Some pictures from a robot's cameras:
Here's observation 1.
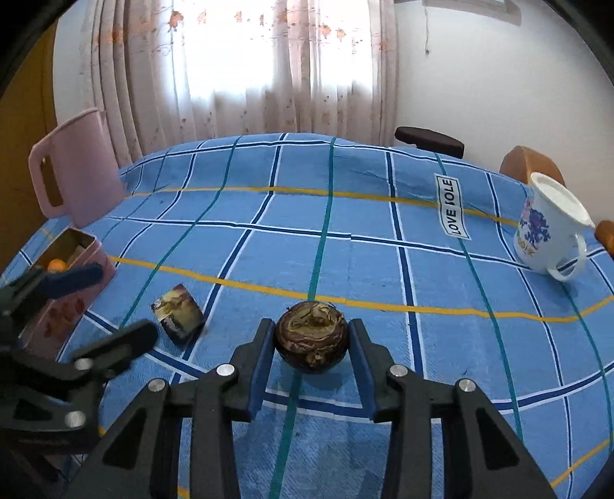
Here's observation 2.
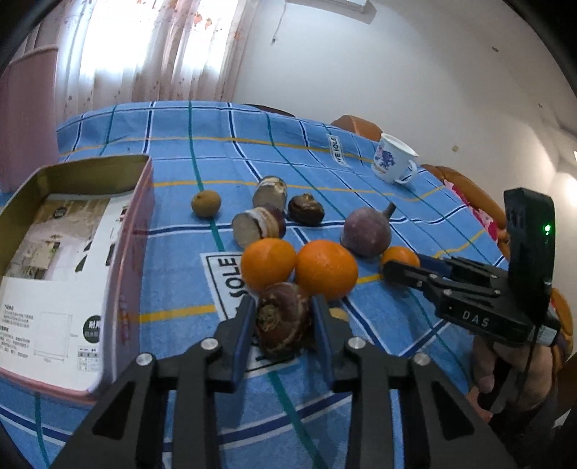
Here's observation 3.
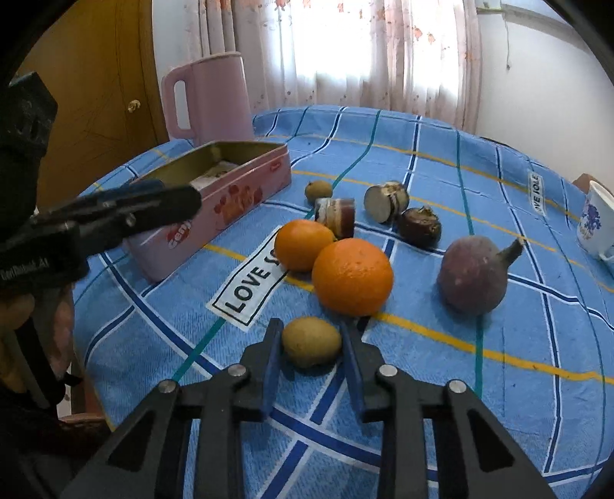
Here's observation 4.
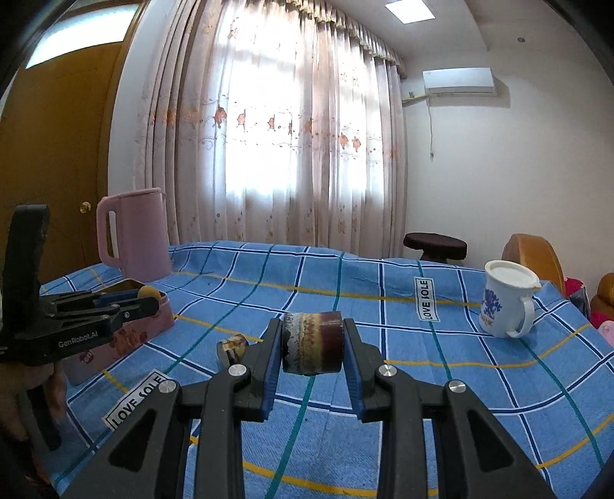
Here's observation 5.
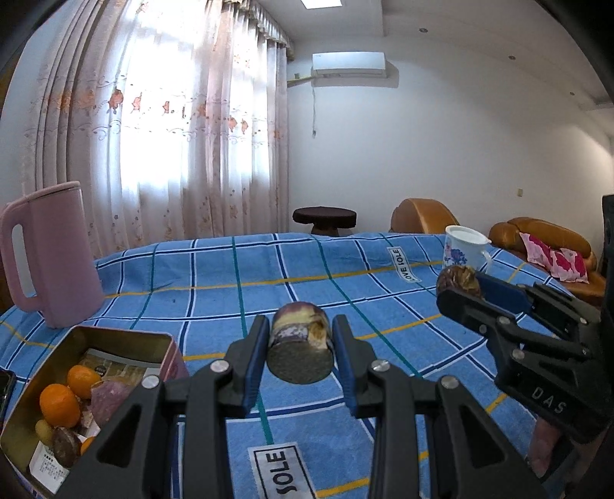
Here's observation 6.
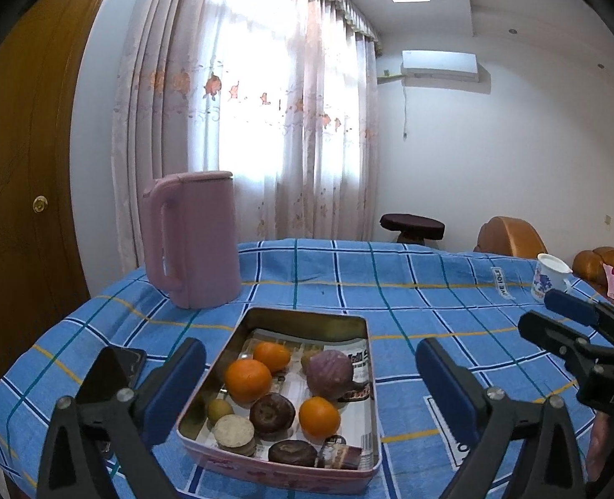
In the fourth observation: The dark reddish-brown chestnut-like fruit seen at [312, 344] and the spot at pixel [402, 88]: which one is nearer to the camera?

The dark reddish-brown chestnut-like fruit seen at [312, 344]

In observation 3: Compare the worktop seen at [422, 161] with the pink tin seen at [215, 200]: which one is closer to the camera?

The pink tin

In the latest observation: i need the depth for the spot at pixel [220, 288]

0.400 meters

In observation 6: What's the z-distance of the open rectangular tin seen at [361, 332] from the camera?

0.299 meters

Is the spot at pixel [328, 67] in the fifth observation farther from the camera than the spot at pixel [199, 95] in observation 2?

Yes

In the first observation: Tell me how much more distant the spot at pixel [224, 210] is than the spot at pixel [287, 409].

0.161 meters

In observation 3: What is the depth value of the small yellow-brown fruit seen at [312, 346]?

0.101 meters

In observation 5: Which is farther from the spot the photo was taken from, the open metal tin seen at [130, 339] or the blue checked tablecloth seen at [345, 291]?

The blue checked tablecloth

